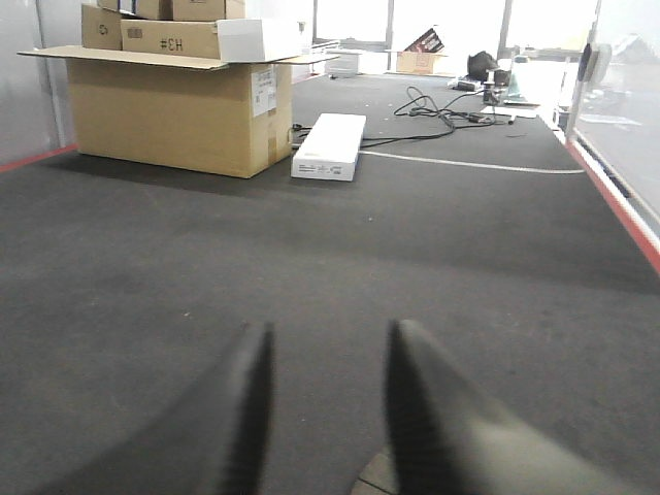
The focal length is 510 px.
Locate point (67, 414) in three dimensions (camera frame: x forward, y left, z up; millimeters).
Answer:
(465, 236, -165)

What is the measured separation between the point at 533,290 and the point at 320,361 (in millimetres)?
345

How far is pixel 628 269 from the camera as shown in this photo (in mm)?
791

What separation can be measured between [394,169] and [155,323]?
2.640ft

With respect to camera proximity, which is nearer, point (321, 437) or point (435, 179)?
point (321, 437)

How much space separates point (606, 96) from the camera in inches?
55.32

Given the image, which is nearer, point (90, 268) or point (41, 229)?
point (90, 268)

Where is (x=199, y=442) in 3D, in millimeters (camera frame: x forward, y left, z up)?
(73, 18, -30)

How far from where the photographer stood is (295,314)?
0.634 m

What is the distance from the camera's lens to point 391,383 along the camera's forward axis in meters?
0.111

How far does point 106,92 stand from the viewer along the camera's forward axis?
3.793 feet

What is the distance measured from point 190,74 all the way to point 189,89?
0.100ft

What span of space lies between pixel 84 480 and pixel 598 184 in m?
1.339

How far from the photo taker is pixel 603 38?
1539 mm

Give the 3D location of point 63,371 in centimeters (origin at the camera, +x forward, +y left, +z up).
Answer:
(51.8, 26.7, -14.1)

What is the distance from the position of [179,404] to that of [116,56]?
3.660ft

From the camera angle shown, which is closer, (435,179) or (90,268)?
(90,268)

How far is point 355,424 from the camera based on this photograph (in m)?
0.467

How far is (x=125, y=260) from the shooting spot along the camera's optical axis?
2.457ft

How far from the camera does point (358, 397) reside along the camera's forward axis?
0.498 metres

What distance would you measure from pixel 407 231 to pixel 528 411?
443 millimetres

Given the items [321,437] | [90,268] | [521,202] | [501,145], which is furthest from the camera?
[501,145]

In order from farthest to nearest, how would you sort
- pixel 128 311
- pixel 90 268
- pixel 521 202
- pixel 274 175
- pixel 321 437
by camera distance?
pixel 274 175, pixel 521 202, pixel 90 268, pixel 128 311, pixel 321 437
